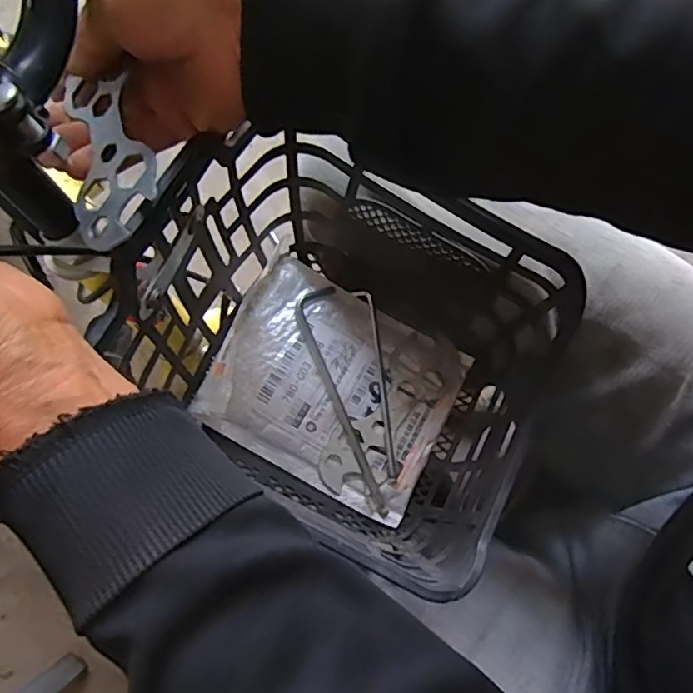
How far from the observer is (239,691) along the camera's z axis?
172 mm

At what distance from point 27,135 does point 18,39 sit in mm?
38

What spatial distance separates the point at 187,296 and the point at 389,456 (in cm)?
16.1

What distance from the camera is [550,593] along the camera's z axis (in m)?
0.358

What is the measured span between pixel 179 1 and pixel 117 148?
2.69 inches

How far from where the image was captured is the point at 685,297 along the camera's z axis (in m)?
0.336

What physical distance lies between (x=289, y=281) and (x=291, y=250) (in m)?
0.021

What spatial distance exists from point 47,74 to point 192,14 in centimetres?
6.5

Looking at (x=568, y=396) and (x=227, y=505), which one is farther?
(x=568, y=396)

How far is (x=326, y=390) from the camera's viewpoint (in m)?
0.379

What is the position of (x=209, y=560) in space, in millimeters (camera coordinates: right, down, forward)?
(-44, 69, 186)

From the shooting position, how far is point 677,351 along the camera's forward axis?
0.332 m

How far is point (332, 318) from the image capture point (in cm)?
39.8

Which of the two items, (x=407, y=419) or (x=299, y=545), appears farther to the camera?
(x=407, y=419)

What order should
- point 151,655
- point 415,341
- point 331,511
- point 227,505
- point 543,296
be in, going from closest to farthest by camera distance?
point 151,655, point 227,505, point 543,296, point 331,511, point 415,341

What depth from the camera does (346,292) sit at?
16.04 inches

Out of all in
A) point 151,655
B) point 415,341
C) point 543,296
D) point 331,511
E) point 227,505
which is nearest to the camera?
point 151,655

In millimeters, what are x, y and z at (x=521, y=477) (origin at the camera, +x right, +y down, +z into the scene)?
(132, 99, 438)

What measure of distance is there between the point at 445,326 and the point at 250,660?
0.266m

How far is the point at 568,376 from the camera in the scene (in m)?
0.348

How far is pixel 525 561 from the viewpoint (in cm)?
38.5

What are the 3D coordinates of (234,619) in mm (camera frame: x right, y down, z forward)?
(-35, 86, 183)

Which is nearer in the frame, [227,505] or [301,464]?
[227,505]
